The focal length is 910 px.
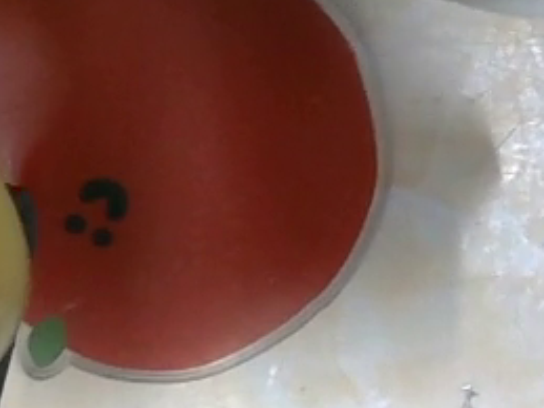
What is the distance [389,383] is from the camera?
0.580ft

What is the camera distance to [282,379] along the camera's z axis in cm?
17.4

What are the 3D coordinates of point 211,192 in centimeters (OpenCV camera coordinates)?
(-1.1, -0.2, 16.1)

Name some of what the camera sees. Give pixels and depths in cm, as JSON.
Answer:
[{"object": "red coaster", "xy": [202, 133], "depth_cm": 15.7}]

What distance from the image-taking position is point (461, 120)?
0.532 feet

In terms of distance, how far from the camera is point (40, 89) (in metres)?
0.15

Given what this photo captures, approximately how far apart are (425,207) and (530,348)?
0.04m

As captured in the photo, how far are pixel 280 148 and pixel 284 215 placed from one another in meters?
0.01

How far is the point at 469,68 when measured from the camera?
159 millimetres

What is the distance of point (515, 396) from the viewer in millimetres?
180

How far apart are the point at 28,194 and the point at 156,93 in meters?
0.03

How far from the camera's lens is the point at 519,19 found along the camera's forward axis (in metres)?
0.16

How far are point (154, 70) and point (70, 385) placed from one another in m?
0.06

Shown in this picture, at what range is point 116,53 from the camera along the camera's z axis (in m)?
0.15

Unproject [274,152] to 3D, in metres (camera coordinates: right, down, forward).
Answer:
(0.000, -0.009, 0.160)
